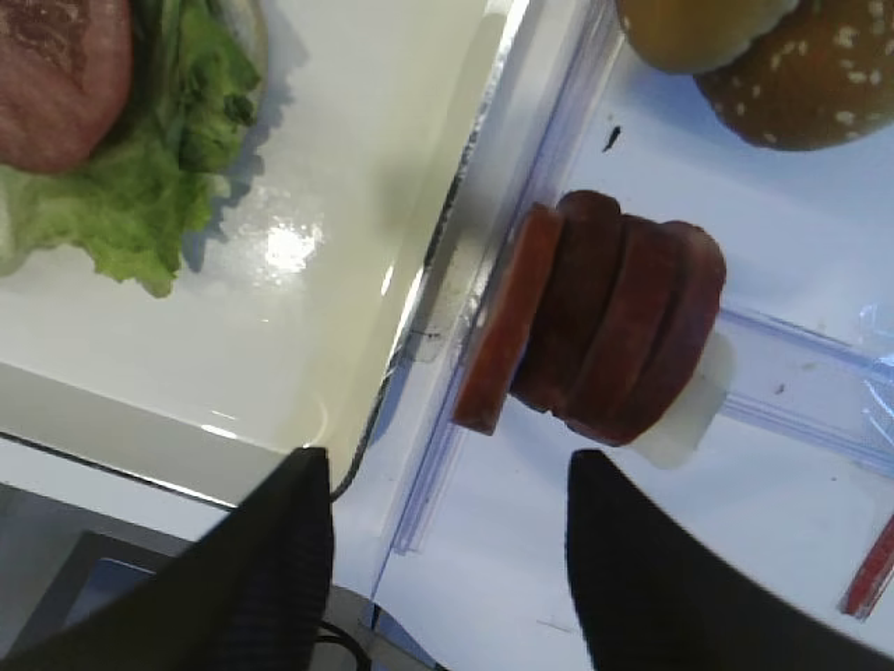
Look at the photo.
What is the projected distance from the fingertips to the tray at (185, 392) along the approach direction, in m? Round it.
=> 0.11 m.
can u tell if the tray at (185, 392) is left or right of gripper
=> Left.
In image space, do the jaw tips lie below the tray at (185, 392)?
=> Yes.
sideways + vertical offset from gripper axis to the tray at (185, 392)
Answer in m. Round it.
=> Left by 0.09 m, down by 0.04 m.
